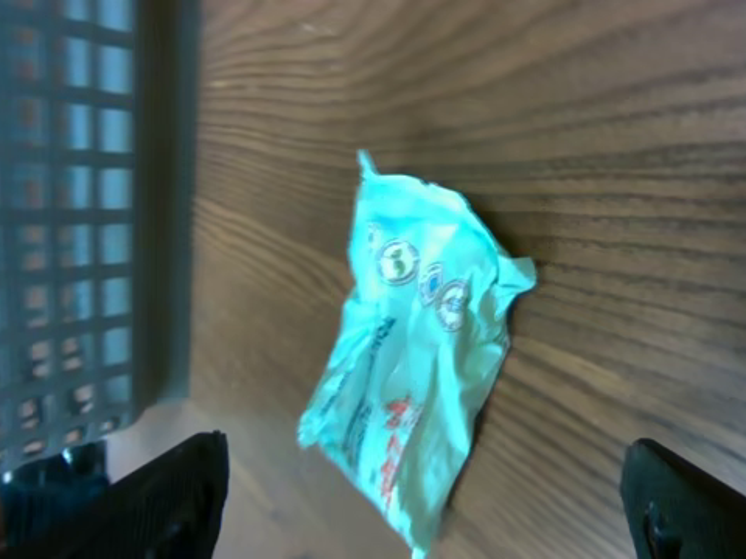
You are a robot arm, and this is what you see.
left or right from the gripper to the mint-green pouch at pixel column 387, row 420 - left
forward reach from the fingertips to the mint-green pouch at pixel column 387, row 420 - 0.057 m
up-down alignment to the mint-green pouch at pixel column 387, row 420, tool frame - 0.038 m down
